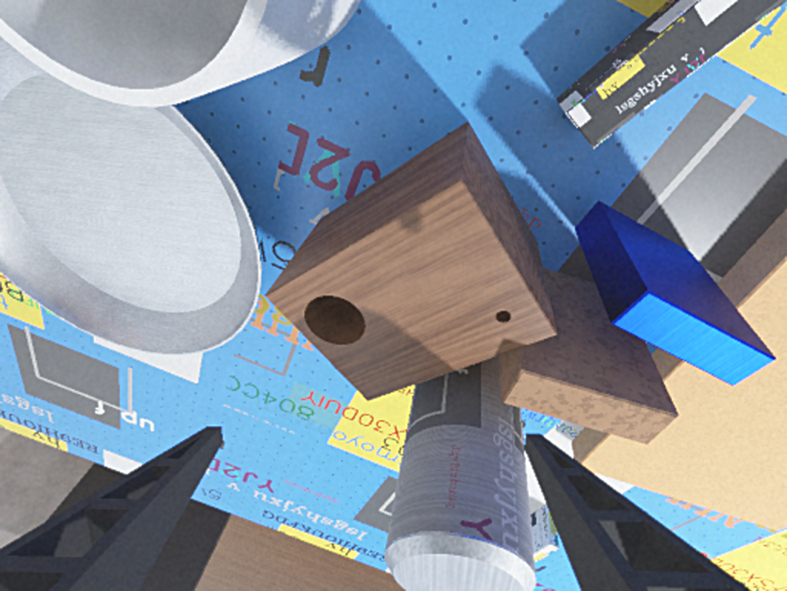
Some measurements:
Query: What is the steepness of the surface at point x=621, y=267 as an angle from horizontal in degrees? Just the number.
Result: 90
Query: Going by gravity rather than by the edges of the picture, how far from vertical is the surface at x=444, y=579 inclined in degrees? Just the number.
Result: 90
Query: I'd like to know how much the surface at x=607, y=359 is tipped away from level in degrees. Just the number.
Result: 90
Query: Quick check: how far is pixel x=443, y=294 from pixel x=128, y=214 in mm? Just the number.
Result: 196
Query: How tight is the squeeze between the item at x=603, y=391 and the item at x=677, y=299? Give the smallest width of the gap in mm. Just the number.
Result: 16
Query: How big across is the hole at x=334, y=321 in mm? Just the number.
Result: 25
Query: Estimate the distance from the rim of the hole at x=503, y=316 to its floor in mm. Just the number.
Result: 6
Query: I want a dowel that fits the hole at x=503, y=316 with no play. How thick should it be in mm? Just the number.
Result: 6
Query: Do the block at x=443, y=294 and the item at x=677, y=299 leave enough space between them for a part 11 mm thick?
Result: Yes
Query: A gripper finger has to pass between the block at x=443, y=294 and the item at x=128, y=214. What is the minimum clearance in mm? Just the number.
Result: 25
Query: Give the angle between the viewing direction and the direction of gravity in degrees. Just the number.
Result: 37
